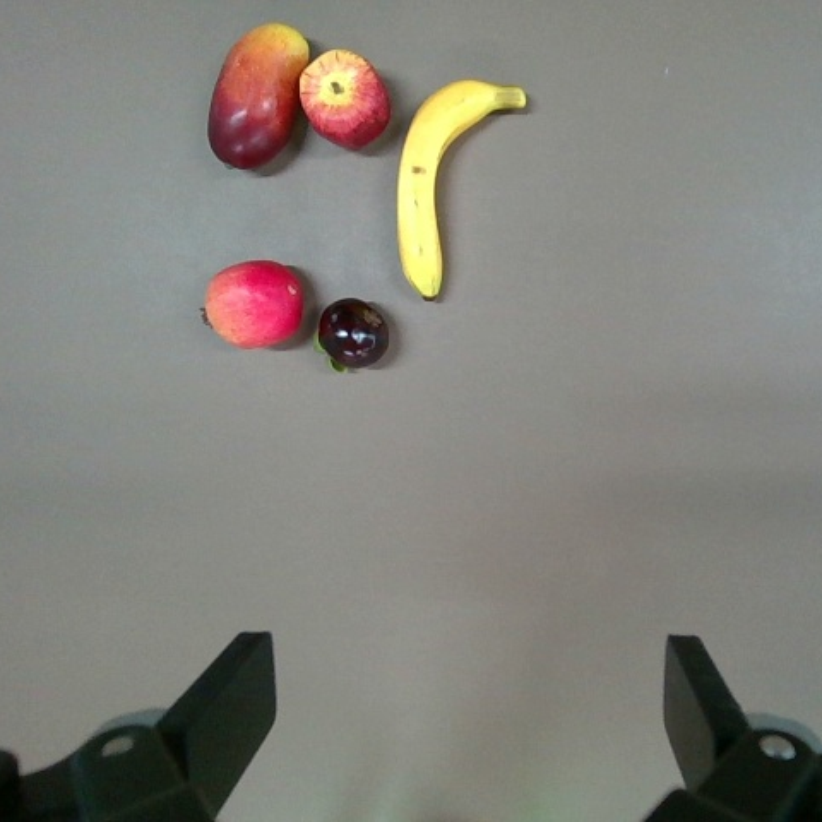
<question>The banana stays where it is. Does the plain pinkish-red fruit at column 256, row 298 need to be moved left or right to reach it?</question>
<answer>Right.</answer>
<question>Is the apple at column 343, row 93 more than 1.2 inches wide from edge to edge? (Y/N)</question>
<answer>Y.</answer>
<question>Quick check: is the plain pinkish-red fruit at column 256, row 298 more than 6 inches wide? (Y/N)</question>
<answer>N.</answer>
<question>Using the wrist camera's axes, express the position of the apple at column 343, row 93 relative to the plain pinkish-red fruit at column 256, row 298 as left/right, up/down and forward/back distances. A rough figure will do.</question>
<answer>3 inches right, 6 inches up, 1 inch back.</answer>
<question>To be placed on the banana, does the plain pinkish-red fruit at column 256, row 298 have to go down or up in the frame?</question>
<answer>Up.</answer>
